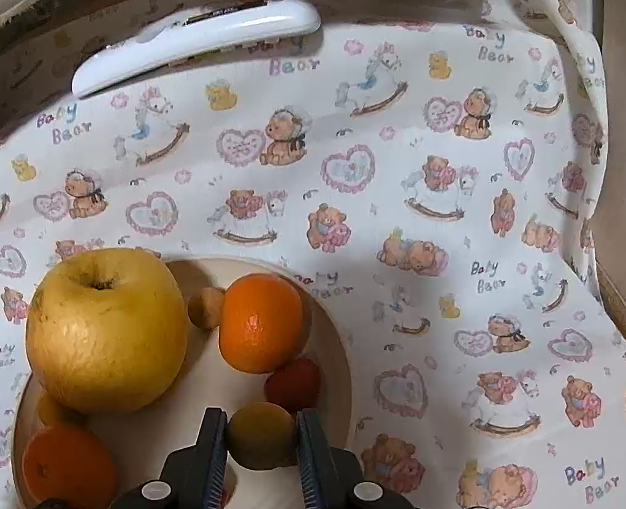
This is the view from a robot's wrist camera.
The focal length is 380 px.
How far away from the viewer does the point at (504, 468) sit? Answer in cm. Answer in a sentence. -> From where the picture was taken, the point at (504, 468) is about 15.1 centimeters away.
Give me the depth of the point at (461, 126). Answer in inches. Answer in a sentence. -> Along the camera's viewing axis, the point at (461, 126) is 9.2 inches out.
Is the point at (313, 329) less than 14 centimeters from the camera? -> No.
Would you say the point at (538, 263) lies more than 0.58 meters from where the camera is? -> No.
